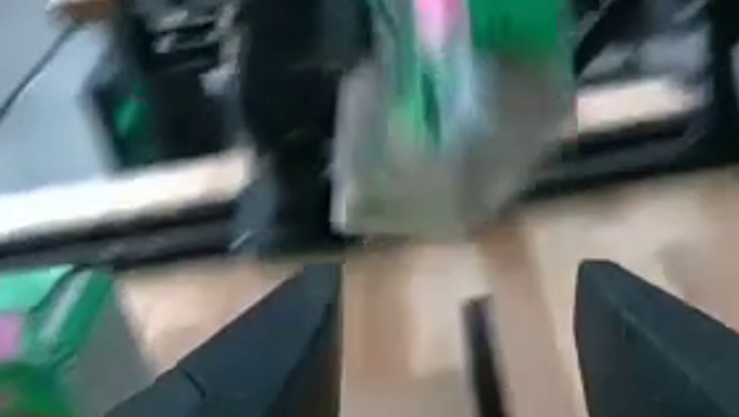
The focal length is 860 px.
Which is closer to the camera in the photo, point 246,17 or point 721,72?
point 246,17

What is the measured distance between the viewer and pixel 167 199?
852 mm

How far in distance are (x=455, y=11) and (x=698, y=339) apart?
8.5 cm

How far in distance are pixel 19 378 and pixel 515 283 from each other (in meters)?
0.458

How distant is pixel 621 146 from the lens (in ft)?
2.480

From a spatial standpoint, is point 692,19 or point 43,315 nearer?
point 43,315

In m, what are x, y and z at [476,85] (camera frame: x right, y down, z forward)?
(0.019, -0.022, 0.151)

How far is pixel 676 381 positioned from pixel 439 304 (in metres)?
0.565

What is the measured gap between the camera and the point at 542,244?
0.677 m

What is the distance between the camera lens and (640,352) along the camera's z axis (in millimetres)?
85

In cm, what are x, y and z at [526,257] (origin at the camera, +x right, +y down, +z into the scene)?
(12.2, 3.7, 66.4)

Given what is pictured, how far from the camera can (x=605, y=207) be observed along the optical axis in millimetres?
702

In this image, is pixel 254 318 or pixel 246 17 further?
pixel 246 17

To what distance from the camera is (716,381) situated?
0.074m

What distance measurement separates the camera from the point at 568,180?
72.9 cm

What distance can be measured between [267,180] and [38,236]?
0.256m

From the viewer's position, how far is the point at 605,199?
0.710 metres

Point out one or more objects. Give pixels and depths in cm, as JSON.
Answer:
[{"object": "held green box", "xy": [455, 6], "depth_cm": 15.1}]
